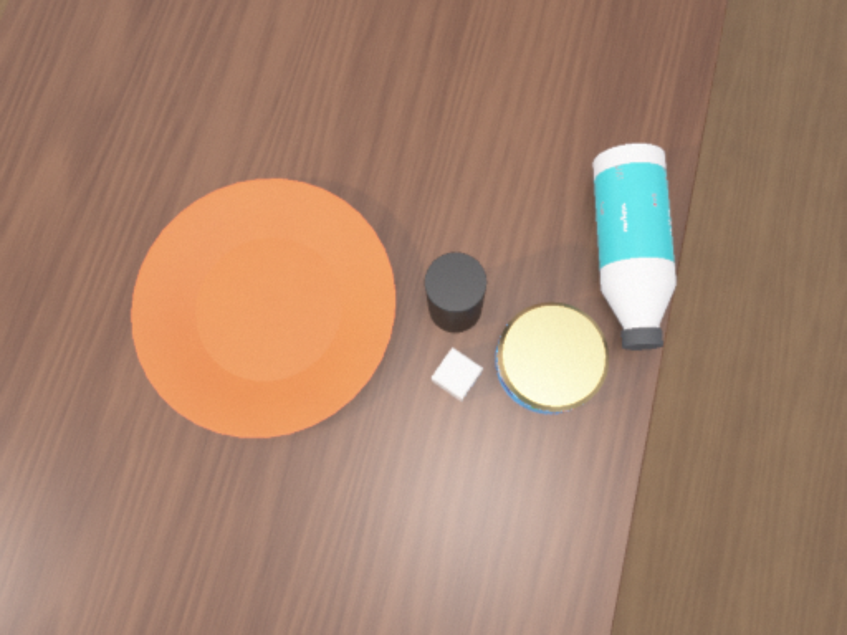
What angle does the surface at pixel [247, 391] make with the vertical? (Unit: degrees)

69

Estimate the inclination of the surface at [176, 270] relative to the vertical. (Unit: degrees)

67

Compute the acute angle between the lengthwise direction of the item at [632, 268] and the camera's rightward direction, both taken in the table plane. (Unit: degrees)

90

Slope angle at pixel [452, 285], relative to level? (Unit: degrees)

0

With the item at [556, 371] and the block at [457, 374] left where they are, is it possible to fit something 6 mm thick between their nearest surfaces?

yes

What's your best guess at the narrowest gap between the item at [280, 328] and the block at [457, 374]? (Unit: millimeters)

42

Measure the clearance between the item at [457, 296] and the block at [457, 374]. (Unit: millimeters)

17

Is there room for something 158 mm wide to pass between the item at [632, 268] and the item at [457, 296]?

no

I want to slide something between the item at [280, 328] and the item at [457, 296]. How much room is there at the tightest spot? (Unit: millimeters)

26

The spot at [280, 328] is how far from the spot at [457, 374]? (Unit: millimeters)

154

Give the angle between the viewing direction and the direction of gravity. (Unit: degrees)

13

